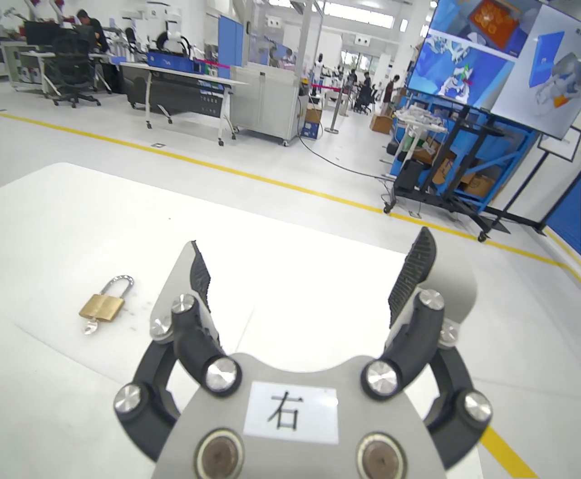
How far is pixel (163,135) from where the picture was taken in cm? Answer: 282 cm
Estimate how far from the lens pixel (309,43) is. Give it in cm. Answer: 282 cm
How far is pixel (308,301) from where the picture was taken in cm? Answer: 36 cm
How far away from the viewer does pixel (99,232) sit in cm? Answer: 39 cm
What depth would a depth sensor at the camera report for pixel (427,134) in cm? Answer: 287 cm
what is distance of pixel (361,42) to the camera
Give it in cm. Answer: 539 cm
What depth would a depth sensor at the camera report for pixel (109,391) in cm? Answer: 22 cm
